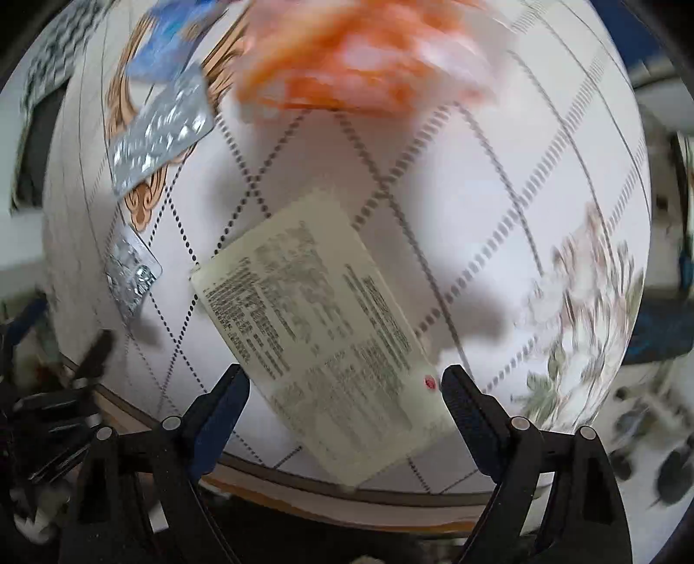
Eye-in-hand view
From where the camera sits, does point <507, 204> lie nearer than point <162, 383>? Yes or no?

Yes

What's the z-distance of point <427, 168> from the camera? Roughly is fine.

5 in

How much distance separates the camera from point <551, 181>? Roughly is fine.

4 in

Checking: how far is point <483, 274> from point <515, 188>? Roughly is fine.

2 in

How far into the scene is point <483, 274>, counting from the camera? Roughly is fine.

5 in

Checking: how far is point <515, 175> from my camera right now? Roughly is fine.

4 in

